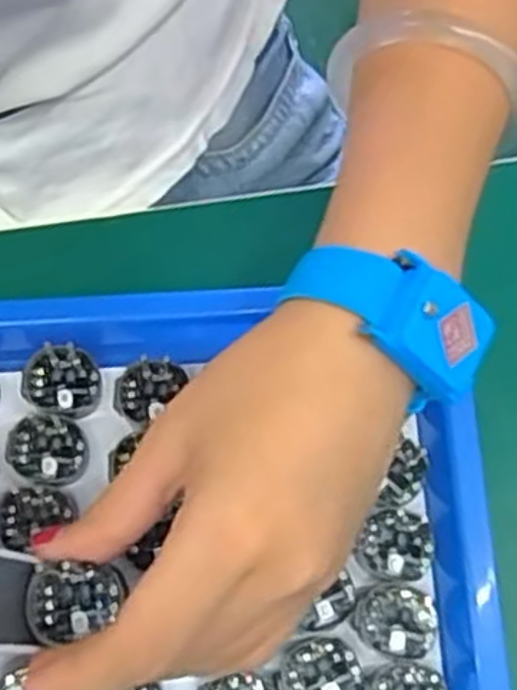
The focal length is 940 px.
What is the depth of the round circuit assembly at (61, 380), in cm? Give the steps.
Edges: (21, 380), (101, 380)
Physical size: about 3.0 cm
Size in the image = 101 - 21 = 80 px
Distance from the camera = focal length * physical size / size in the image = 940 * 3.0 / 80 = 35.2 cm
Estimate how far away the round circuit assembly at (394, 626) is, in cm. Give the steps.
Edges: (350, 622), (437, 622)
Physical size: about 3.0 cm
Size in the image = 437 - 350 = 87 px
Distance from the camera = focal length * physical size / size in the image = 940 * 3.0 / 87 = 32.4 cm
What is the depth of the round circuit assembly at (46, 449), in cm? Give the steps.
Edges: (5, 449), (88, 449)
Physical size: about 3.0 cm
Size in the image = 88 - 5 = 83 px
Distance from the camera = focal length * physical size / size in the image = 940 * 3.0 / 83 = 34.0 cm
